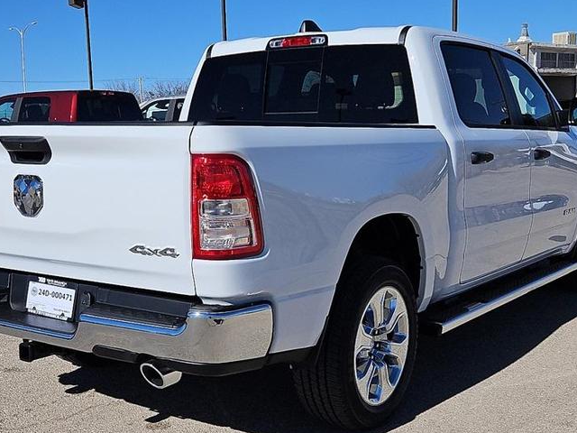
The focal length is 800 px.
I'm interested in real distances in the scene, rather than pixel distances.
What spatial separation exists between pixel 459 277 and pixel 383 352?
2.94 ft

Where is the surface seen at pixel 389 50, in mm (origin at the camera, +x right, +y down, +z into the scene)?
(587, -966, 4722)

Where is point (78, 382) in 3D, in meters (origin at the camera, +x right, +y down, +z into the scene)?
(-1.23, 0.97, 4.62)

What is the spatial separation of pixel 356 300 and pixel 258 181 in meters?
0.88

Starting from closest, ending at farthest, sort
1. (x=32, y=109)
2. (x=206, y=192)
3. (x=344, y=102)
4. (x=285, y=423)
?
(x=206, y=192), (x=285, y=423), (x=344, y=102), (x=32, y=109)

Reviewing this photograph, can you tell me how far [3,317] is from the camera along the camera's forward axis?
3.58 meters

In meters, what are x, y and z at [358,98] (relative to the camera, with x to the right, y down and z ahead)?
(0.41, -0.70, 4.80)

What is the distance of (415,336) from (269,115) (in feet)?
5.80

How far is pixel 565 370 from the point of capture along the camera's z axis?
491 cm

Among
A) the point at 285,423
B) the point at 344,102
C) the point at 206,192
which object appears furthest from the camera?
the point at 344,102

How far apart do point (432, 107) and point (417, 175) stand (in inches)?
24.6

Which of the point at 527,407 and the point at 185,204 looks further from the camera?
the point at 527,407

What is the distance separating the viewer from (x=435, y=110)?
178 inches

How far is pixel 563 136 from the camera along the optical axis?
20.0 feet

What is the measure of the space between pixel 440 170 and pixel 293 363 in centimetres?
137

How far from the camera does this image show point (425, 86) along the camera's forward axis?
4.57 m

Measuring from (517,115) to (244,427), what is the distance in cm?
291

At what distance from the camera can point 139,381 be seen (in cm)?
463

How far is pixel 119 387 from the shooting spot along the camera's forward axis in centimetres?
453

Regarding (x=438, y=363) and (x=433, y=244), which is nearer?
(x=433, y=244)

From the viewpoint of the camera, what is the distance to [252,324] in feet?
10.2

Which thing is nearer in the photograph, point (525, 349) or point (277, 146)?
point (277, 146)

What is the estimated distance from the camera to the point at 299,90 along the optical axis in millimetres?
5046
